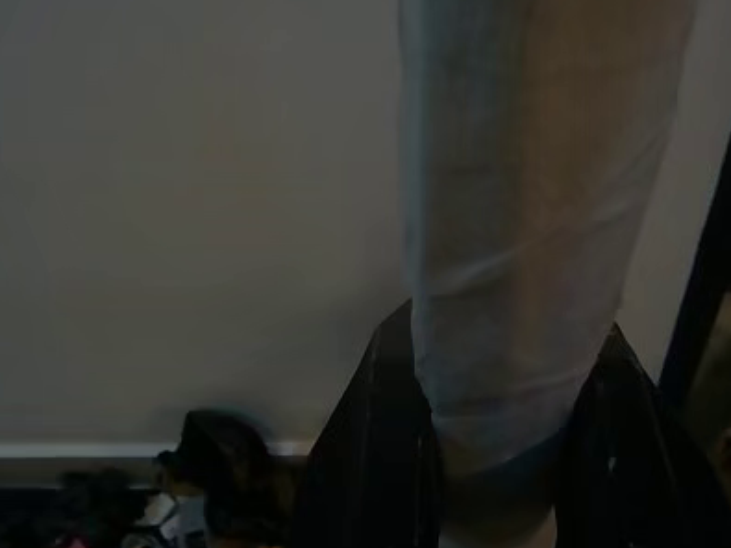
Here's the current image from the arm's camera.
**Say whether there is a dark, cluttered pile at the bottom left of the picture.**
Yes, there is.

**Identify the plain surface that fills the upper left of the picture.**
A plain grey wall

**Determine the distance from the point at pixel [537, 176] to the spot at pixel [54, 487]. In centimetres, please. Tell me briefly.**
82.8 centimeters or so.

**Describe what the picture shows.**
A dim view shows a pale, cloth-like tapering object held between two black gripper fingers in front of a plain grey wall, with a dark jumble of items at the lower left.

